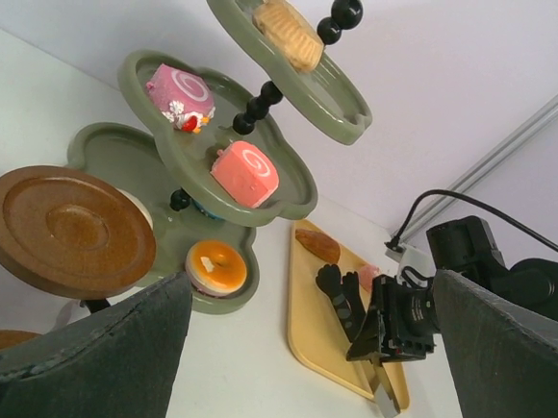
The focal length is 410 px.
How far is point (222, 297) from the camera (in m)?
0.457
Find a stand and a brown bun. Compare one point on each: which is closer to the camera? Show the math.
Stand: pixel (195, 155), depth ~ 37.7 cm
Brown bun: pixel (318, 246), depth ~ 70.7 cm
Depths: 37.7 < 70.7
Closer: stand
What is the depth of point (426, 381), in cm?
68.1
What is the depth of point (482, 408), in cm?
10.8
